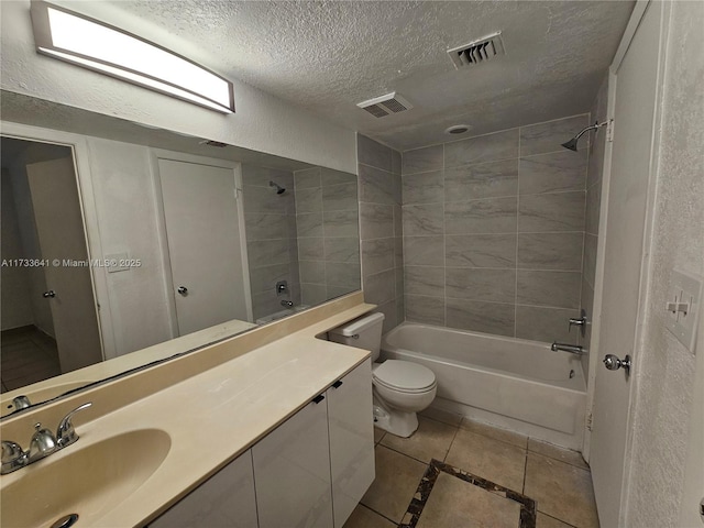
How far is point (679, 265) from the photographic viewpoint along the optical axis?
593 millimetres

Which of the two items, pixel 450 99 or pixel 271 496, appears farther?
pixel 450 99

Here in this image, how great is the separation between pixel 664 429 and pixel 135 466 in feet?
4.56

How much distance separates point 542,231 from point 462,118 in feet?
3.61

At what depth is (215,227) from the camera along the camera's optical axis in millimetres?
1416

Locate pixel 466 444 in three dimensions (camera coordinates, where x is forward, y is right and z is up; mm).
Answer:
(1825, 753, -1186)

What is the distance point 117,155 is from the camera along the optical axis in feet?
3.41

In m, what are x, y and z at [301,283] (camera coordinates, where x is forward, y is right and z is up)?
(1.92, -0.34, -0.13)

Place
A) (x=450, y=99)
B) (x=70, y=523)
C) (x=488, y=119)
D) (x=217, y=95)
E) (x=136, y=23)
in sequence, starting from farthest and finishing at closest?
1. (x=488, y=119)
2. (x=450, y=99)
3. (x=217, y=95)
4. (x=136, y=23)
5. (x=70, y=523)

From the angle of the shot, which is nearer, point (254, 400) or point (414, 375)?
point (254, 400)

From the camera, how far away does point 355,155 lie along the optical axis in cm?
222

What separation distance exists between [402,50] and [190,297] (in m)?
1.47

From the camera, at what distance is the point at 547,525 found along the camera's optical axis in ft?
4.32

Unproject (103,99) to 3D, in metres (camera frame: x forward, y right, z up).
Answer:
(0.97, -0.86, 0.57)

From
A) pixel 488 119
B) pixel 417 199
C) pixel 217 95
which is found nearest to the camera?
pixel 217 95

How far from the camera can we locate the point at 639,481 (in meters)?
0.78

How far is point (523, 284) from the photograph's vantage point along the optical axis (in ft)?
7.73

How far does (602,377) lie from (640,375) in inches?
27.0

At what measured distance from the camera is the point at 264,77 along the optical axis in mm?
1398

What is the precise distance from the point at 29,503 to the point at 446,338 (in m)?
2.63

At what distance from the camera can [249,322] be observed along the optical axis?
59.5 inches

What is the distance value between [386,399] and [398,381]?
0.53 feet

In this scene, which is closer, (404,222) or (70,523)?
(70,523)
